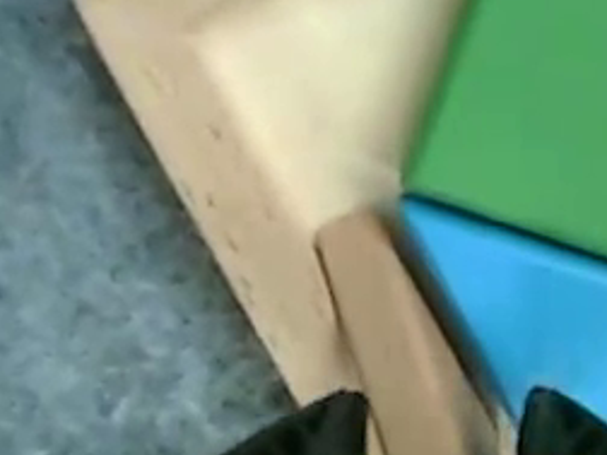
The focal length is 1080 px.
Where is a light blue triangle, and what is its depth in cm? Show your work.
Pixel: (550, 316)
Edge pixels: (490, 391), (541, 241)
Span in the image = sqrt((541 - 490)^2 + (391 - 241)^2) = 158 px
True span: about 2.0 cm
Depth = focal length * true span / span in the image = 1080 * 2.0 / 158 = 13.7 cm
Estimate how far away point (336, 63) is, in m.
0.124
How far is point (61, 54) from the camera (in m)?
0.125
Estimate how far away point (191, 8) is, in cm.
11.6
